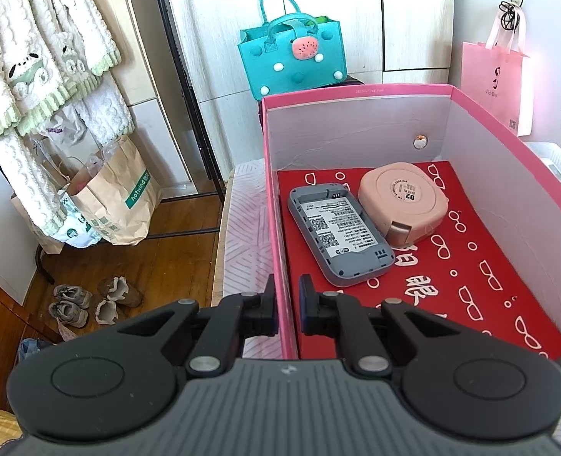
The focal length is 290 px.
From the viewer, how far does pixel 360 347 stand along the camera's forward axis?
0.066 metres

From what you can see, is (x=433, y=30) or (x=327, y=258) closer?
(x=327, y=258)

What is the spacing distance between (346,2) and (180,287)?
122.8 cm

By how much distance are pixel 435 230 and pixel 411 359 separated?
0.210m

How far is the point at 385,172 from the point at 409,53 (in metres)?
1.017

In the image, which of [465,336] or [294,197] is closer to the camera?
[465,336]

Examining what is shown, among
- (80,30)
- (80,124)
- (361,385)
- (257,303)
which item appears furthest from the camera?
(80,124)

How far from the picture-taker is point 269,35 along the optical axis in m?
0.633

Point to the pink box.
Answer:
(281, 246)

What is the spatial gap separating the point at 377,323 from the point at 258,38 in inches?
31.07

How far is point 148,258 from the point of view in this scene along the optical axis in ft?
3.903

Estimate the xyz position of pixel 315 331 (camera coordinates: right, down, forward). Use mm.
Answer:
(12, 35, 94)

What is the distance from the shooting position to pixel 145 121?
1064 millimetres

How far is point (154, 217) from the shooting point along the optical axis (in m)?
1.334

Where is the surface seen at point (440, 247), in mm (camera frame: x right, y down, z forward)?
(141, 19, 226)

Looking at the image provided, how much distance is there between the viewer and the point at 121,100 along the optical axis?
0.933m

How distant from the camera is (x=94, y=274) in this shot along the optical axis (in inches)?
45.45

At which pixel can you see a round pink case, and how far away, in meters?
[402, 203], 0.226 meters

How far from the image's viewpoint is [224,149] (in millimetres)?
1117
